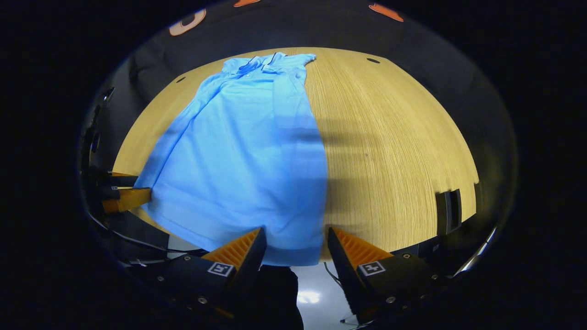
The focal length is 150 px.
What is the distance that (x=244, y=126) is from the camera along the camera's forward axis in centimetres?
18.9

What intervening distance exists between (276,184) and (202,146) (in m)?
0.13

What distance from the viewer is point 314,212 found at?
0.13 metres

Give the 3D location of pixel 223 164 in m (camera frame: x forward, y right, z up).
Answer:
(0.163, -0.086, 0.005)

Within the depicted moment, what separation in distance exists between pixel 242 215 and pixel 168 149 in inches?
7.35

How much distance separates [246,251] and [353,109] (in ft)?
0.80

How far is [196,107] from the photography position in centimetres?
21.7

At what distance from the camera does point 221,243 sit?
123 millimetres

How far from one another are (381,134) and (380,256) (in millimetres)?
170

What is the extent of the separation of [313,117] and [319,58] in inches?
13.35

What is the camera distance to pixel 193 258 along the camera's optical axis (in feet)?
0.21

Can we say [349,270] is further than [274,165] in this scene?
No

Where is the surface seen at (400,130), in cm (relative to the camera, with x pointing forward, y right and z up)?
(17.7, 16.4, 6.7)

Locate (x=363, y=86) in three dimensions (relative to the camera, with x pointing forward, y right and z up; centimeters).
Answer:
(23.3, 14.2, 19.0)

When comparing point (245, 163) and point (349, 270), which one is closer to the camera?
point (349, 270)

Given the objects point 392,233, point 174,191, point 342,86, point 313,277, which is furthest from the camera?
point 313,277

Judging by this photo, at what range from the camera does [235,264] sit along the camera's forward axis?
0.243 feet

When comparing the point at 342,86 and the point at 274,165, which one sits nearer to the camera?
the point at 274,165

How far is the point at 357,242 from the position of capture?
3.96 inches

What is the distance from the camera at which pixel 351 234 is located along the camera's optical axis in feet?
0.41

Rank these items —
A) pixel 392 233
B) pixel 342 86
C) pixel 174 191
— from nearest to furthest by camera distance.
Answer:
1. pixel 392 233
2. pixel 174 191
3. pixel 342 86

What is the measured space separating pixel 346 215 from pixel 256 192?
0.313 ft

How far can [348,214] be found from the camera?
5.25 inches
